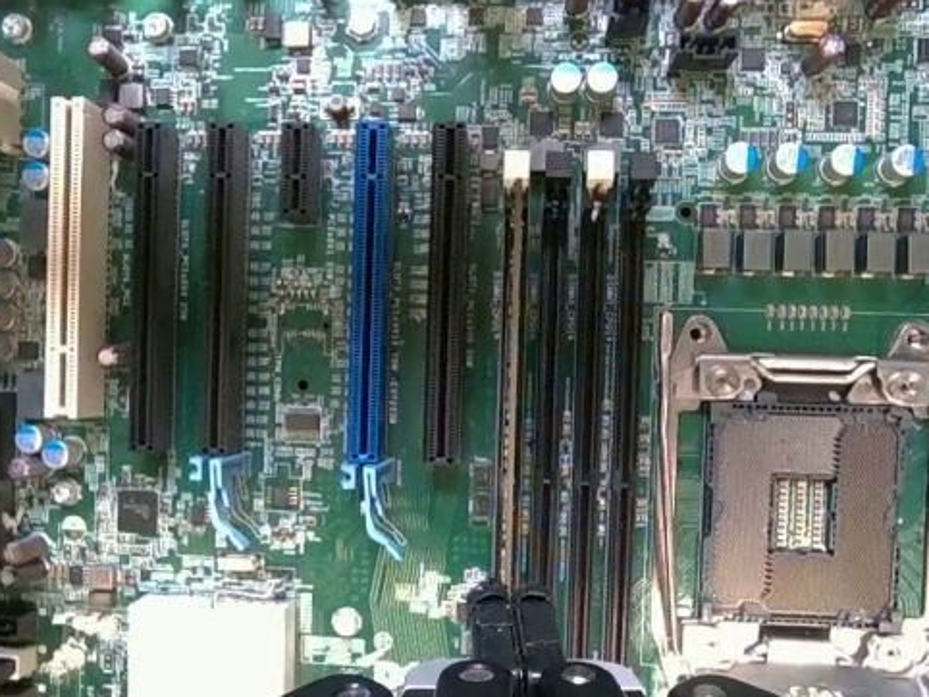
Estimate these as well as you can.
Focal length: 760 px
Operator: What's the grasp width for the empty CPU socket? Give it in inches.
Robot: 2 in
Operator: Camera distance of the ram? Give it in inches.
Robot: 8 in
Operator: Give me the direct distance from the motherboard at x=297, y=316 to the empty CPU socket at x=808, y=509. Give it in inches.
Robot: 6 in
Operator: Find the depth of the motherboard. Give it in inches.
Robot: 8 in
